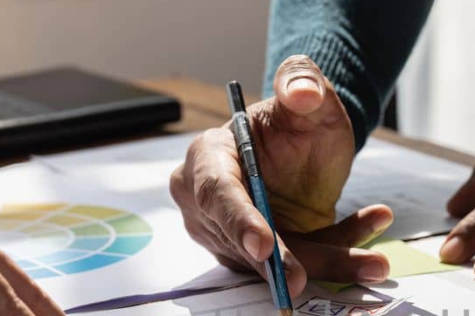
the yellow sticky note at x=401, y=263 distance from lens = 95 centimetres
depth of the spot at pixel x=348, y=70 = 107 centimetres
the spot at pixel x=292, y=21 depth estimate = 110 centimetres
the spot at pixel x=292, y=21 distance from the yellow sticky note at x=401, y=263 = 21 centimetres
